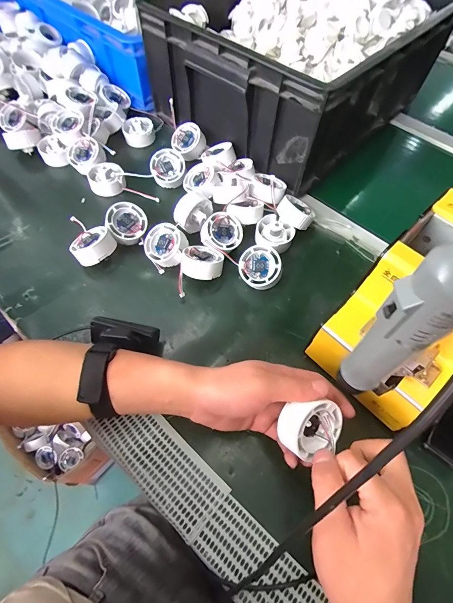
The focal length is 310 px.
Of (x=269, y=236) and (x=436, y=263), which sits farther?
(x=269, y=236)

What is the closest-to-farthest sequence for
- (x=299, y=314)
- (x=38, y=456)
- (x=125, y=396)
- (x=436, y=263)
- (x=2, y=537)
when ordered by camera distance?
(x=436, y=263), (x=125, y=396), (x=299, y=314), (x=38, y=456), (x=2, y=537)

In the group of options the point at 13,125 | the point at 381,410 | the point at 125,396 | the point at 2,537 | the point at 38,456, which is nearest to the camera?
the point at 125,396

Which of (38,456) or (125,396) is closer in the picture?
(125,396)

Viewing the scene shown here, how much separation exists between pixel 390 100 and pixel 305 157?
0.292 meters

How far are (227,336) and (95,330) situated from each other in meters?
0.149

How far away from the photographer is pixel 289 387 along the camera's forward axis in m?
0.262

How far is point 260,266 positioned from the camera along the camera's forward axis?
408 millimetres

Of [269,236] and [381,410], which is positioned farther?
[269,236]

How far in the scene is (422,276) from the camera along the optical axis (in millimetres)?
151

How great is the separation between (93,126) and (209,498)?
56.5 centimetres

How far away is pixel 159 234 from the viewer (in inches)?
16.81

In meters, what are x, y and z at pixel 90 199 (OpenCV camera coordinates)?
(-0.219, -0.164, 0.504)

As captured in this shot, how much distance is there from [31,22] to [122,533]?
2.974 ft

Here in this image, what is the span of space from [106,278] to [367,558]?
15.53 inches

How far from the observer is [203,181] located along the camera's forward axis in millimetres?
482

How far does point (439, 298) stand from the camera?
0.145 m

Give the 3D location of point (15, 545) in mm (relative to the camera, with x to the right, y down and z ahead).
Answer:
(-591, 684, 880)

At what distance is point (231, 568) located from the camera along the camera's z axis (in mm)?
269

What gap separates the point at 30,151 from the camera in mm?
548

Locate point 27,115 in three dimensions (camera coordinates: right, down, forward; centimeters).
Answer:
(-34.4, -32.1, 54.2)

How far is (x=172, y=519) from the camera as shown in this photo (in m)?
0.293

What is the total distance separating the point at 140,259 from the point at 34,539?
963 mm
